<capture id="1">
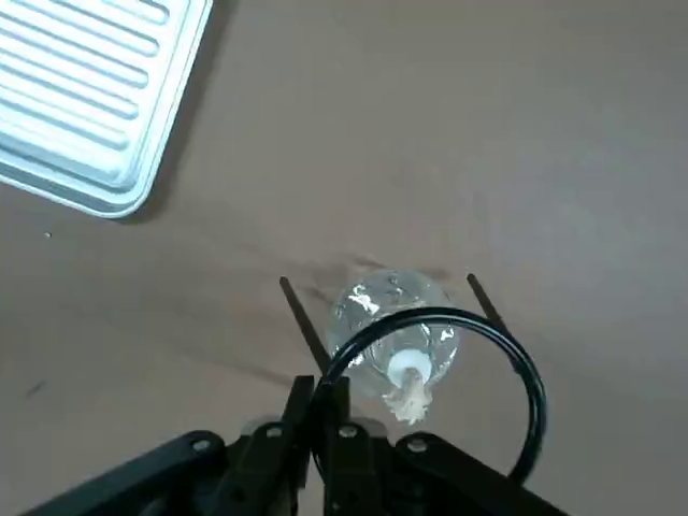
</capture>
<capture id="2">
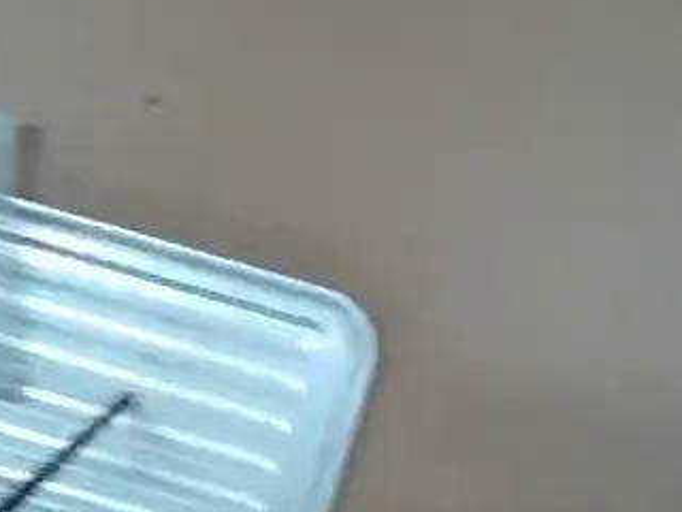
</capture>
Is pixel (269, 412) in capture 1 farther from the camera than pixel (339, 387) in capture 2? no
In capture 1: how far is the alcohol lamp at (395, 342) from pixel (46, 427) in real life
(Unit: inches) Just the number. 10.2
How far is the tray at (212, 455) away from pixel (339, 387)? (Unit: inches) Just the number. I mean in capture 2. 2.6
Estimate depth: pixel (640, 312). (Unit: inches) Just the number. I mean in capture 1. 11.4
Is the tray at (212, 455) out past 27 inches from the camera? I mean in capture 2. no
